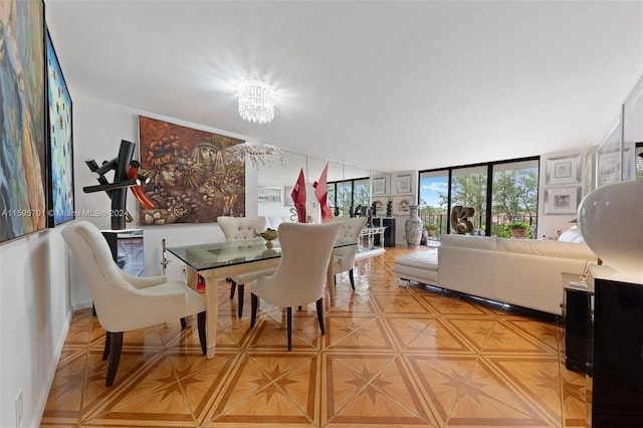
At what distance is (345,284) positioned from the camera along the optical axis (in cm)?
350

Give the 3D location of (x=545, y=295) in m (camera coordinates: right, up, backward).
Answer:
(2.11, -0.77, -2.26)

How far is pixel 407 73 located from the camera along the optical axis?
6.96 ft

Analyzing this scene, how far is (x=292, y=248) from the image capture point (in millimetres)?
1704

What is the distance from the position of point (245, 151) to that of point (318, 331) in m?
1.97

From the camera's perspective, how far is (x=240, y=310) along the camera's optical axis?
2.38 m

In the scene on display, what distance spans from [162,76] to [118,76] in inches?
16.5

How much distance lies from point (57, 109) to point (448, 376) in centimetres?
335

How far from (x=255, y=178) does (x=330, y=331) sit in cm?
291

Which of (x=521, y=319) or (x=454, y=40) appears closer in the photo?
(x=454, y=40)

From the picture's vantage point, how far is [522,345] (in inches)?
75.7

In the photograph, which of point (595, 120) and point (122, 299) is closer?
point (122, 299)

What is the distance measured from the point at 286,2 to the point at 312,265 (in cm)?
170

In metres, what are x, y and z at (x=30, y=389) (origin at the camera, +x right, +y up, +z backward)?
(-1.39, -0.84, -1.14)

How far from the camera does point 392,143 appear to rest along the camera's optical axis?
432cm

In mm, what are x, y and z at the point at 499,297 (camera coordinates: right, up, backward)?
(1896, -892, -2543)

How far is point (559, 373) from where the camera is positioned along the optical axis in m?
1.59

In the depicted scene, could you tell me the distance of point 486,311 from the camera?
2574mm

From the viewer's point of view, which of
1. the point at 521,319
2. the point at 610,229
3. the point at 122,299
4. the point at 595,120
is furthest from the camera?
the point at 595,120

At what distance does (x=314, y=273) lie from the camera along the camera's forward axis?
6.14ft

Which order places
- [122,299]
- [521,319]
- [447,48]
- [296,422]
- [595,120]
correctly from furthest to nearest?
[595,120]
[521,319]
[447,48]
[122,299]
[296,422]

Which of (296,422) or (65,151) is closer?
(296,422)

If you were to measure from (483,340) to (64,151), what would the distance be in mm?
3838
